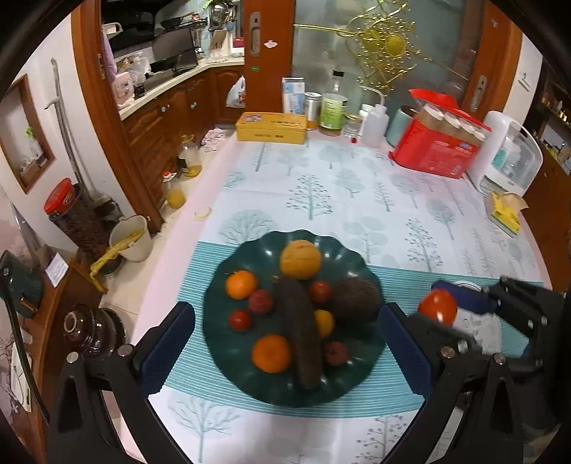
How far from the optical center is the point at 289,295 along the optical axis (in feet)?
0.777

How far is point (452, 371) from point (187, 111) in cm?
187.5

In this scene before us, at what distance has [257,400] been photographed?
0.691 ft

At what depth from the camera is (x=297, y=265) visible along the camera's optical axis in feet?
0.892

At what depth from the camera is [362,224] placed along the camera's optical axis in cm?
37.7

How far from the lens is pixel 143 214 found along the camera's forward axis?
1091 millimetres

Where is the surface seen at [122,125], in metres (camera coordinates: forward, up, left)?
(0.708, 0.542, 0.754)

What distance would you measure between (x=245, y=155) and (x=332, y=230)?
0.280 meters

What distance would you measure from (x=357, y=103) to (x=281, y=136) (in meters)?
0.280

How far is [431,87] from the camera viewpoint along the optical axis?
0.460 metres

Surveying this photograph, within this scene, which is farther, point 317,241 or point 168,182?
point 168,182

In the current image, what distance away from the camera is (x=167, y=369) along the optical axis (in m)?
0.074

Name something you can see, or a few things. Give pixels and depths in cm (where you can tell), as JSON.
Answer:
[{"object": "plate", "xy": [228, 353], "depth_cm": 22.8}, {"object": "long dark fruit", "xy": [301, 333], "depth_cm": 21.4}, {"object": "red package", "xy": [437, 144], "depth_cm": 41.5}, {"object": "avocado", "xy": [354, 301], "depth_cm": 23.3}, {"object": "white appliance", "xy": [506, 157]}, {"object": "yellow tin", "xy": [272, 127], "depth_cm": 49.9}]

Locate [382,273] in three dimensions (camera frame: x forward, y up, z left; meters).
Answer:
(0.320, -0.049, -0.154)

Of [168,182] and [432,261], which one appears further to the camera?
[168,182]

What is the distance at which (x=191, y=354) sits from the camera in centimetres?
23.7

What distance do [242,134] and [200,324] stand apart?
1.524ft

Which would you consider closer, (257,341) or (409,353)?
(409,353)
